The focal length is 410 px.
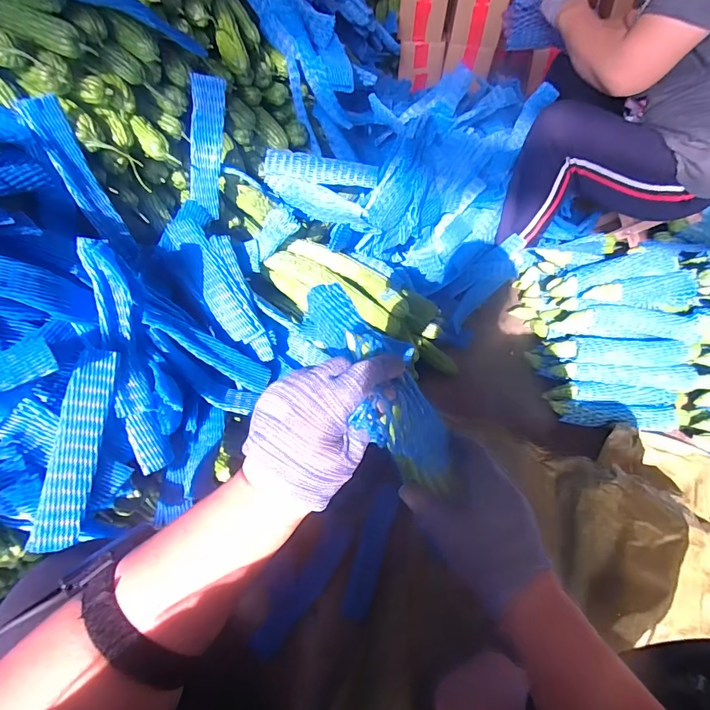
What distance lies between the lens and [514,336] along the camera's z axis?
1081mm

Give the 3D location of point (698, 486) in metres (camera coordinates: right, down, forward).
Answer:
(0.695, 0.265, 0.829)

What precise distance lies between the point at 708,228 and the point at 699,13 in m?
0.641

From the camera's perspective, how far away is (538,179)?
96.3 cm

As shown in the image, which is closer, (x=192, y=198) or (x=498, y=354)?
(x=192, y=198)

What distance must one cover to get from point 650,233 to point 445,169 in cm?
74.0

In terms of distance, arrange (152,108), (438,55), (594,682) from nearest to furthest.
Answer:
(594,682) → (152,108) → (438,55)

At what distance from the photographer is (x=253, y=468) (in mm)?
296

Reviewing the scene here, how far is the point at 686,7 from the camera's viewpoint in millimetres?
719

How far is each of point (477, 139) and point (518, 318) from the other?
466mm

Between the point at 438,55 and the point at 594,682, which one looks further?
the point at 438,55

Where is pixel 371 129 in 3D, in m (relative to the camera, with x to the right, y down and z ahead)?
(0.046, -0.632, 1.148)

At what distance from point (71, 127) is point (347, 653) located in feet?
3.077

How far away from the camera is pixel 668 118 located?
890 millimetres

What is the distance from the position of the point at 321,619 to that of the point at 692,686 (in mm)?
518

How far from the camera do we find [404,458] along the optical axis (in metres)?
0.347

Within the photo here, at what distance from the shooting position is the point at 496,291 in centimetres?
116.0

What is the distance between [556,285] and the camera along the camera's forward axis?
96.4cm

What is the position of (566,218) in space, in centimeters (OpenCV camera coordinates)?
(61.7, -40.1, 119.8)

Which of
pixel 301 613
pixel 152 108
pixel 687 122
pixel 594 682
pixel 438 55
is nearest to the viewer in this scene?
pixel 594 682

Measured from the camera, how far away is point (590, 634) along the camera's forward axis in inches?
11.84

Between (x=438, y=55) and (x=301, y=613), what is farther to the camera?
(x=438, y=55)

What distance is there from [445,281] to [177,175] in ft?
2.181
